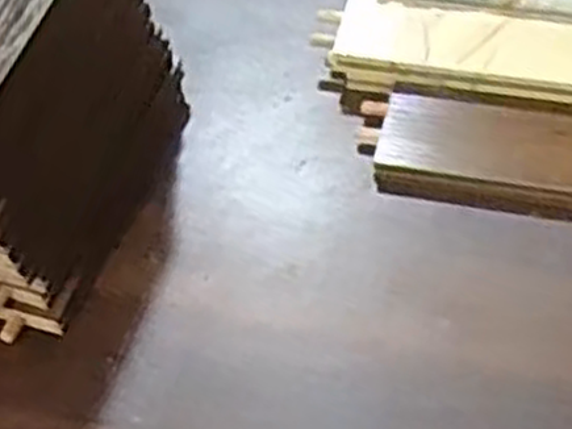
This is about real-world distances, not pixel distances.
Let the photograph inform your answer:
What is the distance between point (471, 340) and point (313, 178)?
139 mm

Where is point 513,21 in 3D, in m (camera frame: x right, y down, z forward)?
(0.138, -0.117, 0.593)

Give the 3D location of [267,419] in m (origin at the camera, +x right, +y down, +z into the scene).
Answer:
(-0.009, 0.104, 0.500)

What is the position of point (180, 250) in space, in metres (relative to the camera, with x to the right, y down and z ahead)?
(-0.060, 0.021, 0.561)

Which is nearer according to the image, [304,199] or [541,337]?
[541,337]

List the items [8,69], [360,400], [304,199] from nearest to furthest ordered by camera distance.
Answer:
[8,69] < [360,400] < [304,199]

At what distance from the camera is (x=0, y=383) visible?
522mm

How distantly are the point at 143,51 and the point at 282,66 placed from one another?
10.5 cm

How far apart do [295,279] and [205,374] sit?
0.073 meters

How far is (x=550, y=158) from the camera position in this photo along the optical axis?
0.548 m

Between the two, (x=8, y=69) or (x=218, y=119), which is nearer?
(x=8, y=69)

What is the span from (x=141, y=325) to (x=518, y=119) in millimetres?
240

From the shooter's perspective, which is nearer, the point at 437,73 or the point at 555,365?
the point at 555,365

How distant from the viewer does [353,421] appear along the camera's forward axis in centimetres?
49.3

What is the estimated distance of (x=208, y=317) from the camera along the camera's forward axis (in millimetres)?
535

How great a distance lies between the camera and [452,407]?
492 millimetres

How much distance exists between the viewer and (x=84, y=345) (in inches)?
20.97

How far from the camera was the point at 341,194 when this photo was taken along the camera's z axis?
1.879 feet

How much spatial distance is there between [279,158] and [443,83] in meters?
0.108

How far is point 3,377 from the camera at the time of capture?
52.4cm

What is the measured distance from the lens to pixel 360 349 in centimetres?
51.3

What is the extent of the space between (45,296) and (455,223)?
0.746ft

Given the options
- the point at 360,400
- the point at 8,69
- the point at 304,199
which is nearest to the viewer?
the point at 8,69
